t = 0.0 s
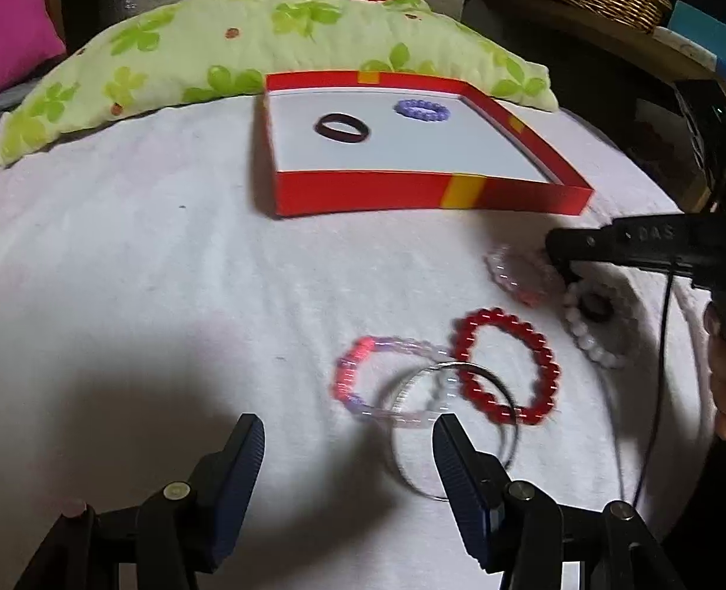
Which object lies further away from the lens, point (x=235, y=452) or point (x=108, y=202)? point (x=108, y=202)
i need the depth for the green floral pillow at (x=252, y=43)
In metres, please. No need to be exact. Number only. 0.36
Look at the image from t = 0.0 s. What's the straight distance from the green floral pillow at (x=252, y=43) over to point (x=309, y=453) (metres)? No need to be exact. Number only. 0.46
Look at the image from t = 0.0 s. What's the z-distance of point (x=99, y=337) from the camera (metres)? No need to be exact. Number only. 0.15
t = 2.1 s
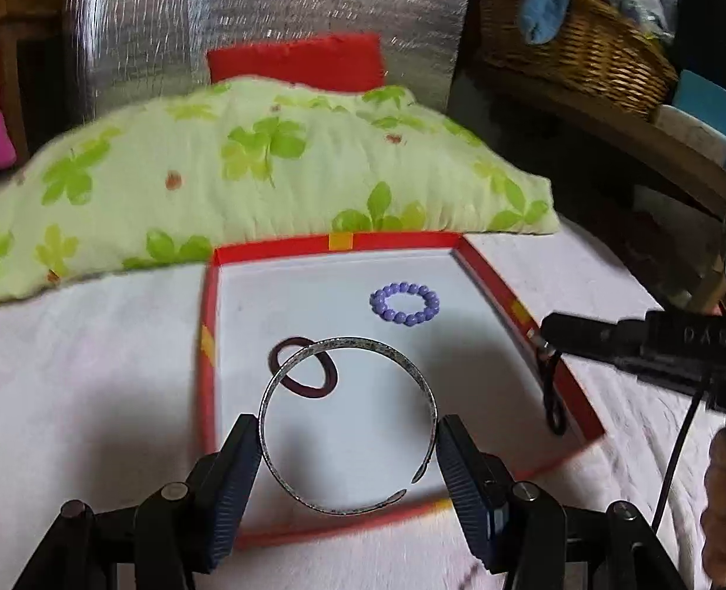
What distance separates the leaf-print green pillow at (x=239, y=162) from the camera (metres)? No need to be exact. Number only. 0.35
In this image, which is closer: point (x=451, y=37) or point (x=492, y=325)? point (x=492, y=325)
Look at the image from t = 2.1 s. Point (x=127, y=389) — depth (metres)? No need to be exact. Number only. 0.22
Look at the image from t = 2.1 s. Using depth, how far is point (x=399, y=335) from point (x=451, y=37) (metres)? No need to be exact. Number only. 0.88
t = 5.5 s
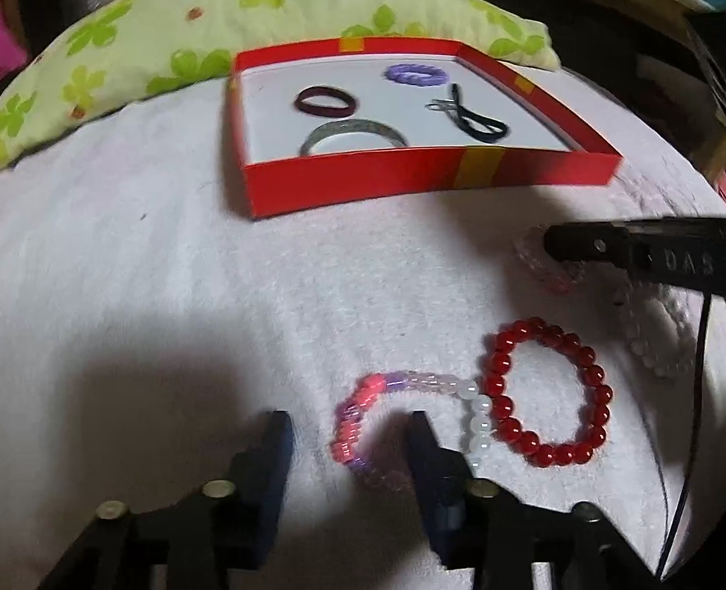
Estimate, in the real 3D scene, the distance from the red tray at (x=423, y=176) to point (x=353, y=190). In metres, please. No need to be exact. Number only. 0.04
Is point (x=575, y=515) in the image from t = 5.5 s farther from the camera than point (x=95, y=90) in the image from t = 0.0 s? no
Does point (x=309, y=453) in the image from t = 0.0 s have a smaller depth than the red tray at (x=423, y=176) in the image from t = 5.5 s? yes
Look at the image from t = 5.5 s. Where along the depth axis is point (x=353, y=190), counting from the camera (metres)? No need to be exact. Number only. 0.18
